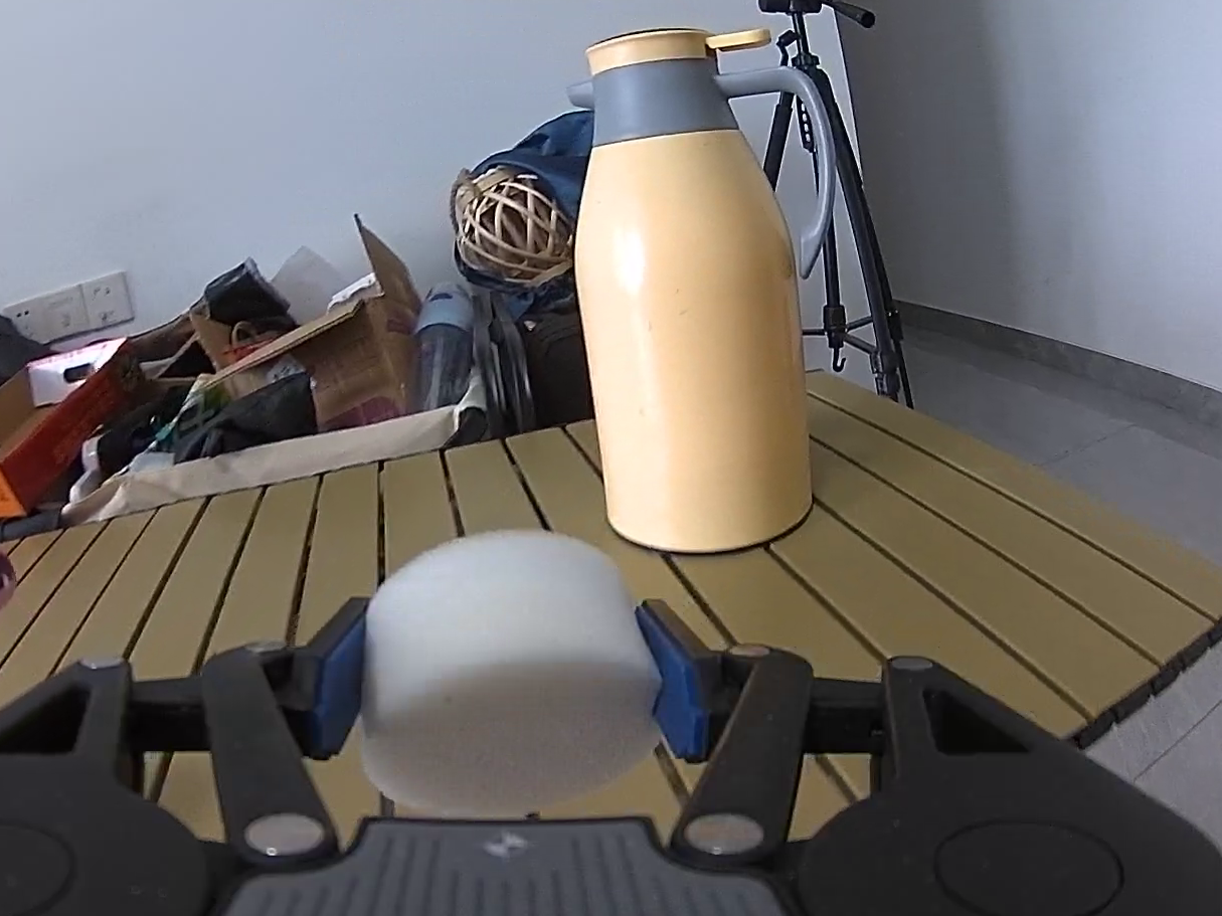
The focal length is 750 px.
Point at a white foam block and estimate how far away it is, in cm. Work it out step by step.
Location: (508, 696)
Edges: (365, 673), (657, 673)
Size in the image = 657 - 365 = 292 px
True size ≈ 4.7 cm
Depth = focal length * true size / size in the image = 750 * 4.7 / 292 = 12.1 cm
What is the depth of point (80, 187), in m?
1.10
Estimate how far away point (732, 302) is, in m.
0.40
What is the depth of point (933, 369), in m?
2.20
